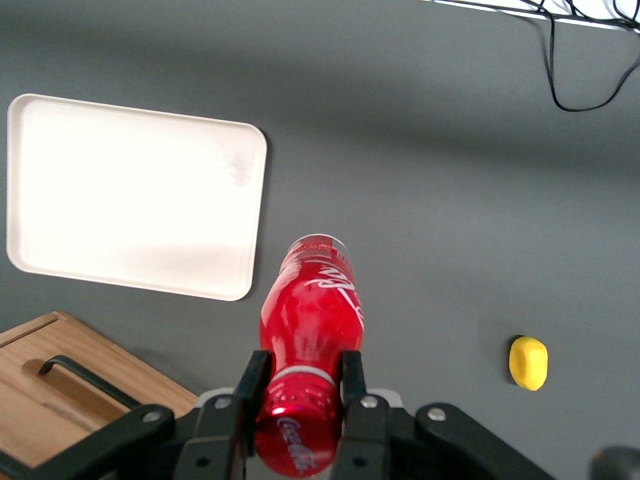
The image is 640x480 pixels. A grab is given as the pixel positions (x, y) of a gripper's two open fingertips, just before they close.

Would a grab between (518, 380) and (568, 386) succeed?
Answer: No

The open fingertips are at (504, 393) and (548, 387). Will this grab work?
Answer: No

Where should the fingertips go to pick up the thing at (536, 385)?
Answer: [[500, 357], [550, 362]]

